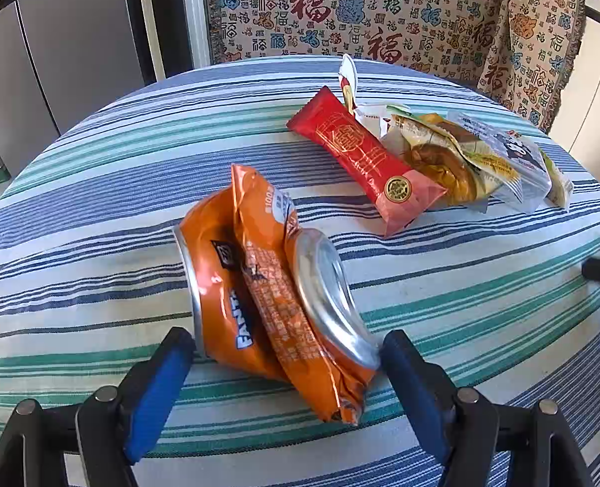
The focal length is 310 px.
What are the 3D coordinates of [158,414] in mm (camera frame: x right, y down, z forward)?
(-42, 52, 74)

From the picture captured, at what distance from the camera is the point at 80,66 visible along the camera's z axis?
0.656 metres

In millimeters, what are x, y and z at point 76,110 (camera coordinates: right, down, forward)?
(-769, -468, 770)

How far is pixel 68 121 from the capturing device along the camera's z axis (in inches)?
31.27

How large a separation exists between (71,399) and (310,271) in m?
0.118

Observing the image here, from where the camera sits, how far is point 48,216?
0.508 feet

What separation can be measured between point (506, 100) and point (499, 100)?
36 millimetres

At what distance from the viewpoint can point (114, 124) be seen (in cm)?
22.6

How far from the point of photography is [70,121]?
79.5 centimetres

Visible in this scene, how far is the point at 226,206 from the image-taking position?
0.109 meters

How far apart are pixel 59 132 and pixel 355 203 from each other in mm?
1194

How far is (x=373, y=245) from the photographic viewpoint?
0.481ft

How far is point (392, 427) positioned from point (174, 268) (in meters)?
0.118

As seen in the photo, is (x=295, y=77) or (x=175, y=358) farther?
(x=295, y=77)

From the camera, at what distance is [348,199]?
0.557ft

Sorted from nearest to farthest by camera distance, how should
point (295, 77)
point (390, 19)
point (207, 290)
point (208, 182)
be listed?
point (207, 290) → point (208, 182) → point (295, 77) → point (390, 19)

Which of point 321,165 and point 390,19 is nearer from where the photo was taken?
point 321,165

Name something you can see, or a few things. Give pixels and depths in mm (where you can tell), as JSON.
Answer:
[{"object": "orange wrapper", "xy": [291, 304], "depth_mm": 98}, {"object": "red packet", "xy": [361, 159]}]
